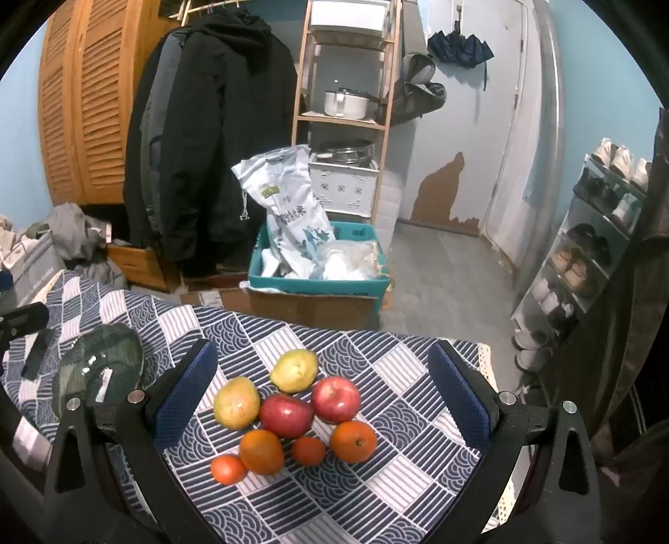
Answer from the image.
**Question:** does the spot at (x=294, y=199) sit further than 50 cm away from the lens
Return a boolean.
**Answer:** true

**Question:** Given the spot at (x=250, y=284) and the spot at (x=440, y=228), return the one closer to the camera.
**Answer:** the spot at (x=250, y=284)

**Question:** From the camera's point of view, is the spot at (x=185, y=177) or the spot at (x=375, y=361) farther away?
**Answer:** the spot at (x=185, y=177)

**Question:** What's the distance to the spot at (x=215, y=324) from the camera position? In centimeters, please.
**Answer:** ~44.0 cm

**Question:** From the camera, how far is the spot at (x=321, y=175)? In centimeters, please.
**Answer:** ~75.8 cm

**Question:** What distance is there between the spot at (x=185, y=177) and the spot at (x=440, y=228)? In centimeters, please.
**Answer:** ~164.0 cm

